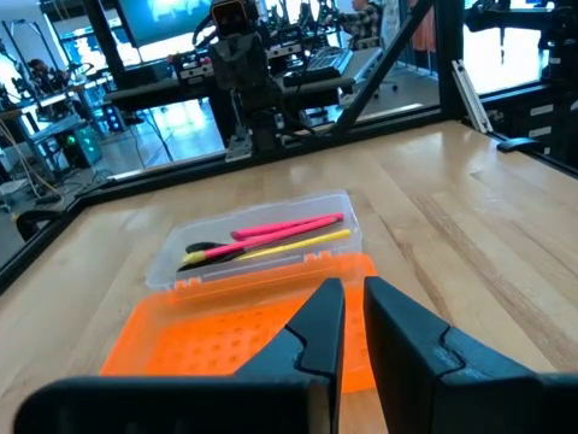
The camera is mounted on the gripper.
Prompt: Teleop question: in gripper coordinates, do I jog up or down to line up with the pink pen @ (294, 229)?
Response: down

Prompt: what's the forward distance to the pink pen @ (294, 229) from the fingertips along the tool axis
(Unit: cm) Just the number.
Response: 34.4

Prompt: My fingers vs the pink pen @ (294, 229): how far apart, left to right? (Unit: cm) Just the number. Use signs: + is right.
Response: -3.5

